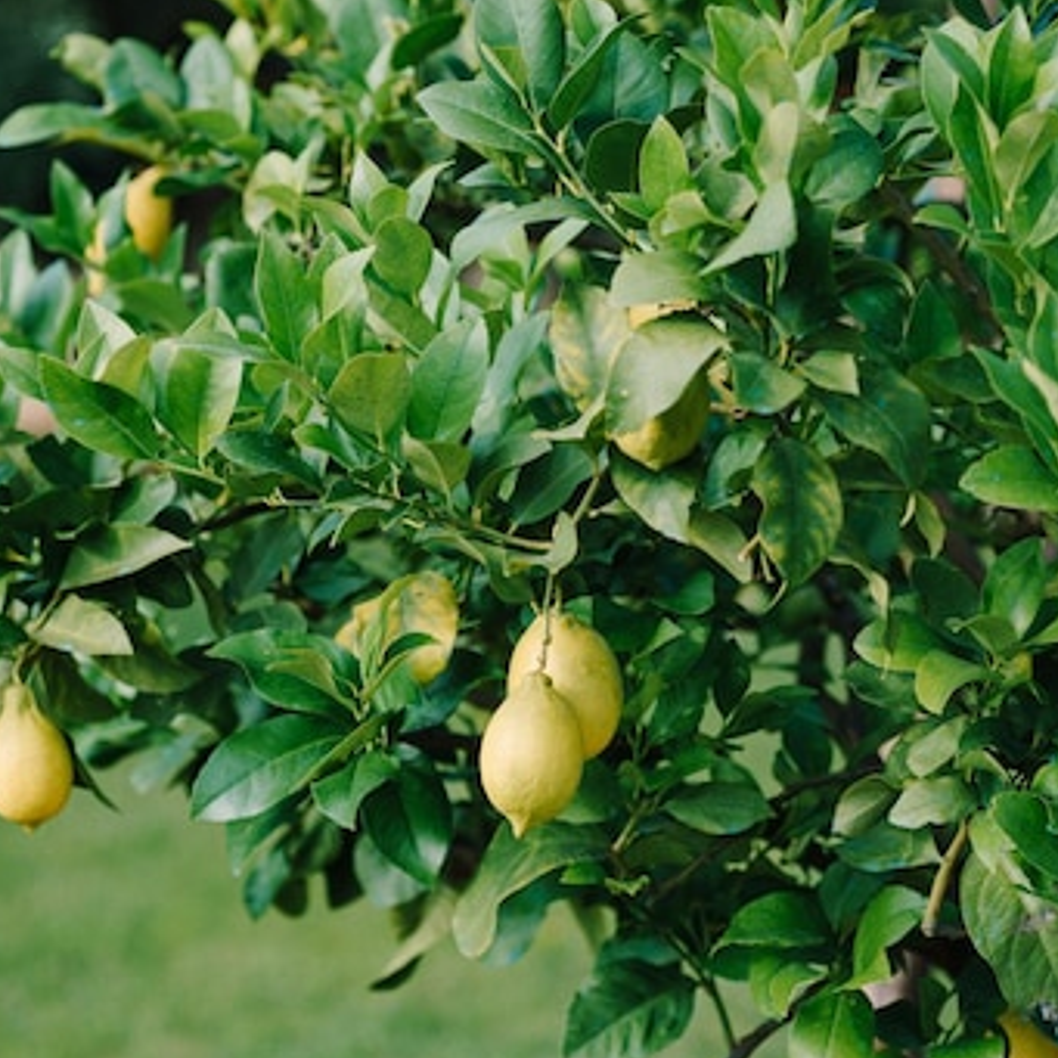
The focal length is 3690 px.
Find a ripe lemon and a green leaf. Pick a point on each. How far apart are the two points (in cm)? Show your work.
Ripe lemon: at (532, 755), depth ~ 176.9 cm
Green leaf: at (265, 767), depth ~ 183.7 cm
Difference across the image ~ 13.2 cm
Depth difference = 183.7 - 176.9 = 6.8 cm
Straight-line distance = sqrt(difference across the image**2 + depth difference**2) = sqrt(13.2**2 + 6.8**2) = 14.8 cm
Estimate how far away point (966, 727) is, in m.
1.825
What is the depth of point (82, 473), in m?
1.932
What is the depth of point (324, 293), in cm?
181.6
